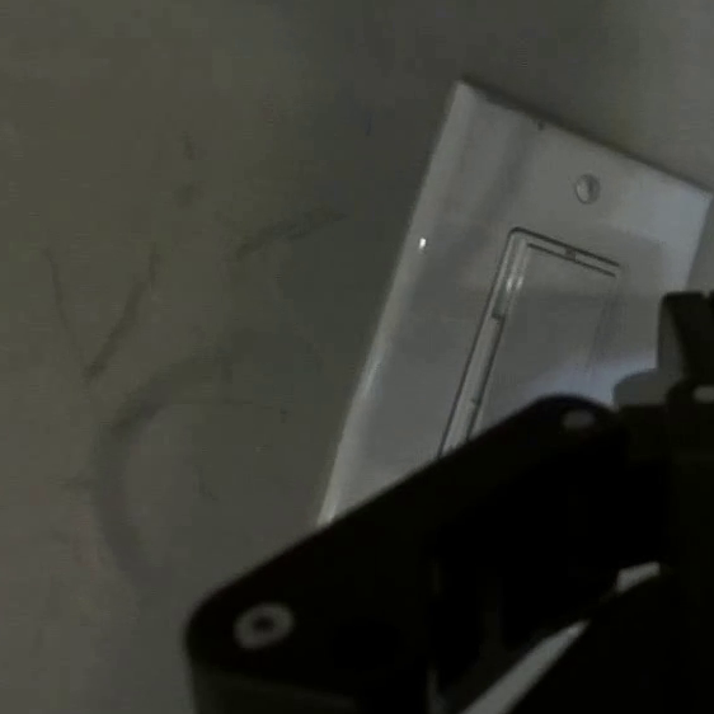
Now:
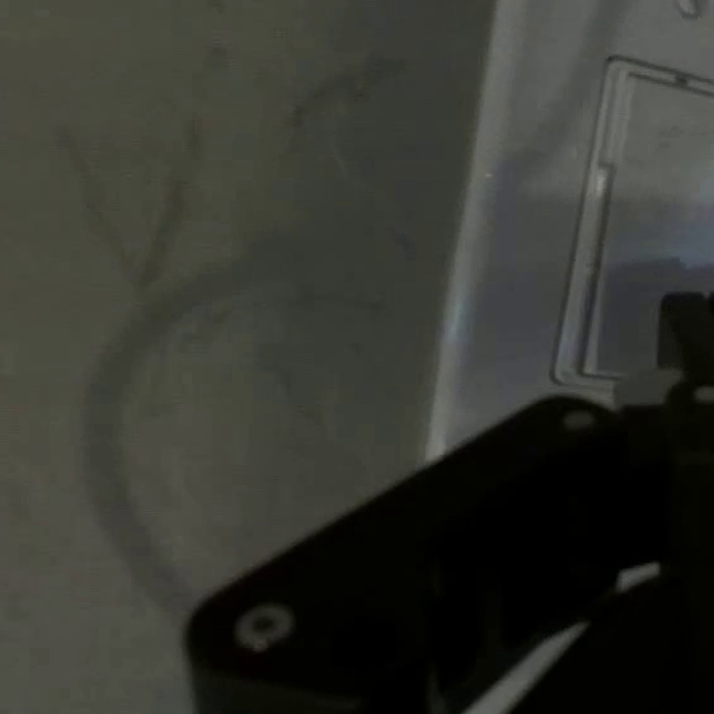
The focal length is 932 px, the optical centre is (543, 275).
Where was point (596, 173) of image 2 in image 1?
[489, 323]
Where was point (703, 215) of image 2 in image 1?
[576, 365]
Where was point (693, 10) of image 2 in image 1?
[588, 197]
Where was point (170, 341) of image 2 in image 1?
[105, 426]
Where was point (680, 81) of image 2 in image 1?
[570, 255]
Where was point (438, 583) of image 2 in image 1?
on the gripper
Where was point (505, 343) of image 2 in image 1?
[392, 457]
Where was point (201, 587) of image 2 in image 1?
[95, 642]
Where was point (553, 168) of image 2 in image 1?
[454, 314]
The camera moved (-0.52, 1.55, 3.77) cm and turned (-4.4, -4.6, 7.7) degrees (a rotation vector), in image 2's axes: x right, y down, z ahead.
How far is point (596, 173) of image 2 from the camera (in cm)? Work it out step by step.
Match in image 1: (489, 323)
Lens distortion: small
Corrected for the turn = (489, 323) rotated by (4.4, 4.6, -7.7) degrees = (566, 253)
Shift in y = 253 - 173 = 80 px
Pixels from centre = 253 - 275 = -22 px
Depth = (focal length * move down - pixels from centre * move ahead) / shift = (932 * 1.55 - (-22) * 3.77) / 80 = (1444.6 - (-82.94)) / 80 = 1527.54 / 80 = 19.1 cm
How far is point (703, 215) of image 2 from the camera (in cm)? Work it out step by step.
Match in image 1: (576, 365)
Lens distortion: small
Corrected for the turn = (576, 365) rotated by (4.4, 4.6, -7.7) degrees = (658, 283)
Shift in y = 283 - 215 = 68 px
Pixels from centre = 283 - 275 = 8 px
Depth = (focal length * move down - pixels from centre * move ahead) / shift = (932 * 1.55 - 8 * 3.77) / 68 = (1444.6 - 30.16) / 68 = 1414.44 / 68 = 20.8 cm
